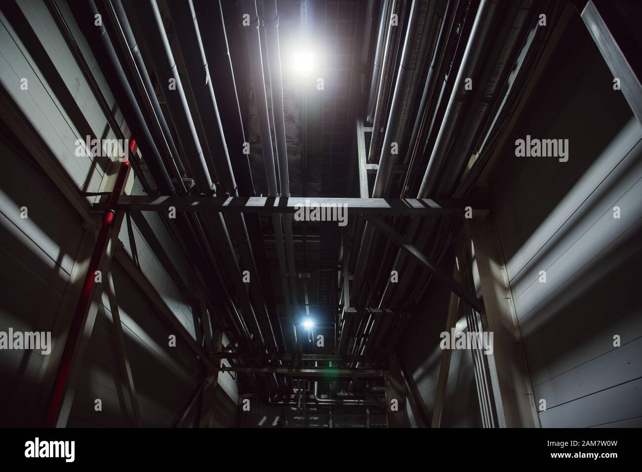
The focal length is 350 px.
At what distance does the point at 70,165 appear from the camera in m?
3.79

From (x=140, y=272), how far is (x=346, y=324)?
422cm

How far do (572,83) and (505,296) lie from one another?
2.21 metres

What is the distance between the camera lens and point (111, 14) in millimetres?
3262

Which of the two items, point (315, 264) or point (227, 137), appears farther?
point (315, 264)

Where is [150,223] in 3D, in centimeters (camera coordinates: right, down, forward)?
(-271, -20, 557)

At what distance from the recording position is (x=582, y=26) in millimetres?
2879

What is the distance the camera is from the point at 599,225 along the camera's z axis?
2629 millimetres

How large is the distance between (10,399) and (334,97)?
5208mm

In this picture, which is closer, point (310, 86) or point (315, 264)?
point (310, 86)

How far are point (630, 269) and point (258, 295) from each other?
19.0ft

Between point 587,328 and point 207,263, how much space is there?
18.1ft

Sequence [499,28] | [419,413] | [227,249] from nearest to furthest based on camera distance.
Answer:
[499,28] → [227,249] → [419,413]

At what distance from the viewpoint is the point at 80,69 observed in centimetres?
395

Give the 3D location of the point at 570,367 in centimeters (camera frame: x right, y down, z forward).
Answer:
(205, 108, 287)

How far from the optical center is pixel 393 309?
22.9ft

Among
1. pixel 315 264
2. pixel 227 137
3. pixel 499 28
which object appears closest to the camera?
pixel 499 28

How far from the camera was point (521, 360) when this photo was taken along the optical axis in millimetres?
3580

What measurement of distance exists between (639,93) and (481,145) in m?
2.35

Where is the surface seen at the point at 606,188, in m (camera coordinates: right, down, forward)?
(2.10, -0.35, 2.57)

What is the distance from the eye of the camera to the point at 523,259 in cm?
368

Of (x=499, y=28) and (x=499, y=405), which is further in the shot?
(x=499, y=405)

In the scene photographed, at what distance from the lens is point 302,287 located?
32.2 ft
